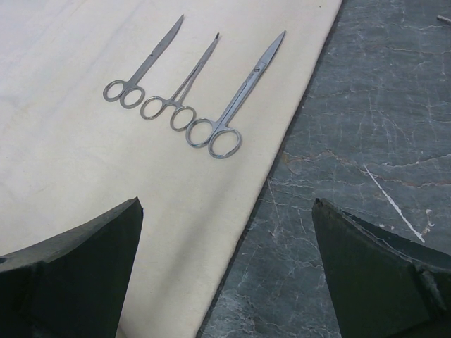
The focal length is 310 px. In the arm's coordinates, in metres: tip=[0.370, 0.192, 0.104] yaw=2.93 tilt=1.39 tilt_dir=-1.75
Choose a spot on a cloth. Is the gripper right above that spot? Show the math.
Cloth: pixel (47, 154)
Where the gripper would land: (250, 250)
Error right in the picture: about -0.205 m
Error up in the picture: about 0.105 m
Picture right, in the arm's axes = (cos(yaw), sin(yaw)) = (cos(2.93), sin(2.93)) = (-0.978, 0.210)
Picture up, in the arm's axes = (-sin(yaw), cos(yaw)) = (-0.210, -0.978)
Move = error right * picture right + error up * picture up = -0.205 * (-0.978, 0.210) + 0.105 * (-0.210, -0.978) = (0.178, -0.146) m
Goal = tip + move = (0.370, 0.192) + (0.178, -0.146) = (0.548, 0.046) m
Length of the move = sqrt(0.178^2 + (-0.146)^2) = 0.230 m
Lined up (within 0.02 m)? 0.230 >= 0.02, so no
